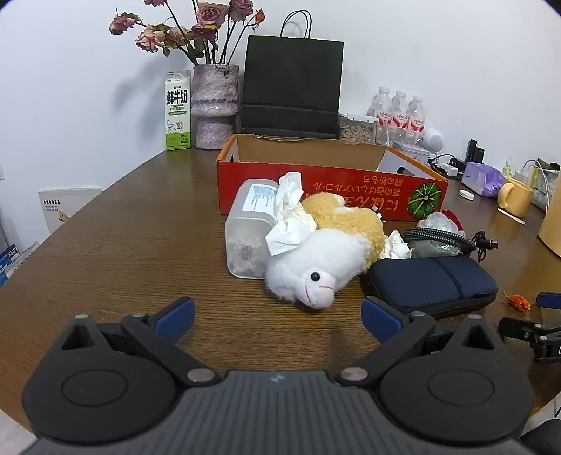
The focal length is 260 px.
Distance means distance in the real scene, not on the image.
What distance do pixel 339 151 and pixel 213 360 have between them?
18.97 inches

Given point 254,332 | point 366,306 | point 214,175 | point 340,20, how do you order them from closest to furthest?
1. point 366,306
2. point 254,332
3. point 214,175
4. point 340,20

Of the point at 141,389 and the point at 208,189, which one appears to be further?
the point at 208,189

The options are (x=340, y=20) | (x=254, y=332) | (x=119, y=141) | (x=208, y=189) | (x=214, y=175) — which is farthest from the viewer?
(x=119, y=141)

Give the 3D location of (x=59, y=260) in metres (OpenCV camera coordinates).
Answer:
(-0.254, 0.031, 0.225)

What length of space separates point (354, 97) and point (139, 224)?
71.0 centimetres

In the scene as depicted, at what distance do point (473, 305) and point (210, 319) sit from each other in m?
0.230

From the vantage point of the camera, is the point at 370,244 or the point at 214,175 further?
the point at 214,175

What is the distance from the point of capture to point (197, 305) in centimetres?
19.9

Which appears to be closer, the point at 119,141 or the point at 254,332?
the point at 254,332

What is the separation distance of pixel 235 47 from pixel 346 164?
492mm

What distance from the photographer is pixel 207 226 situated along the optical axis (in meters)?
0.310

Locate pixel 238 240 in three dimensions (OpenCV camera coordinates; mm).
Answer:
(-32, 5, 208)

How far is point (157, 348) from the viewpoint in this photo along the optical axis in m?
0.070

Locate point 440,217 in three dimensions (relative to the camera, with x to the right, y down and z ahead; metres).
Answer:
(0.178, -0.019, 0.249)

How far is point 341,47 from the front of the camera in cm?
53.7

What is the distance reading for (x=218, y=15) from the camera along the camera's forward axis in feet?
1.409

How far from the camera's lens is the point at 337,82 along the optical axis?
58.8 cm

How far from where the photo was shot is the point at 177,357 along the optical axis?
0.067 m

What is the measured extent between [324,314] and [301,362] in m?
0.051

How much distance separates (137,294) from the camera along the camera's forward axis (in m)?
0.202

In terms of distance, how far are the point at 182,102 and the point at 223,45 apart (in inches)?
8.43

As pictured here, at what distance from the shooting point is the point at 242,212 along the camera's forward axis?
20.2cm
